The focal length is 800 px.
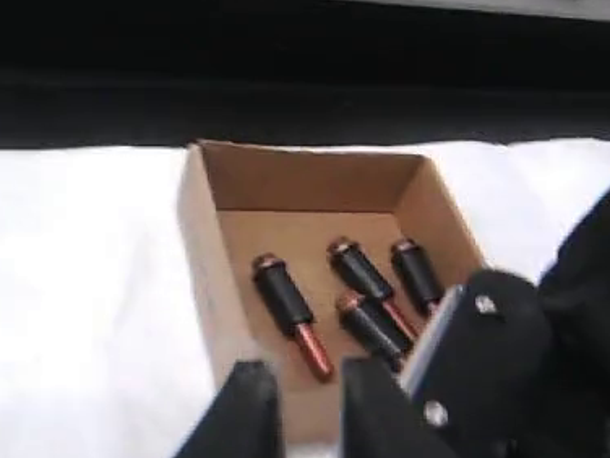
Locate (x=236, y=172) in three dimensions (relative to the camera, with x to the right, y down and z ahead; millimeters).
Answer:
(-39, -32, 450)

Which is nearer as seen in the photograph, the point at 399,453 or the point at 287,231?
the point at 399,453

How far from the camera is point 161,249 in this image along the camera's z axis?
437 millimetres

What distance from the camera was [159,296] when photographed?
0.42 meters

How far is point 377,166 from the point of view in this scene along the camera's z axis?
1.561 feet

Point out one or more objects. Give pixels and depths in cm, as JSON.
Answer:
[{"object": "cardboard box", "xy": [206, 250], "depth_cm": 39.9}]

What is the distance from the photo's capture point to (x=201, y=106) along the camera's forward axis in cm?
55.0

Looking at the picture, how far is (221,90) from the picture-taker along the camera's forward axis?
574mm

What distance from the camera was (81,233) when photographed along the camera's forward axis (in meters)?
0.43

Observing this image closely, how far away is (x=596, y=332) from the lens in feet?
0.55

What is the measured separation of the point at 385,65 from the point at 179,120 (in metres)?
0.19

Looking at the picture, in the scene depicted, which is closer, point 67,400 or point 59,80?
point 67,400

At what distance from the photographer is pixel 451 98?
65.6 centimetres

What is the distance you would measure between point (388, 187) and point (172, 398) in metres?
0.19

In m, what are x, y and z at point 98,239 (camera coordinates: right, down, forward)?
(-0.111, 0.006, 0.430)

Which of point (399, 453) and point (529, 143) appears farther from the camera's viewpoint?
point (529, 143)

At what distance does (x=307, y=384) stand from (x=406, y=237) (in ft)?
0.43

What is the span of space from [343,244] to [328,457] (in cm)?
12.7
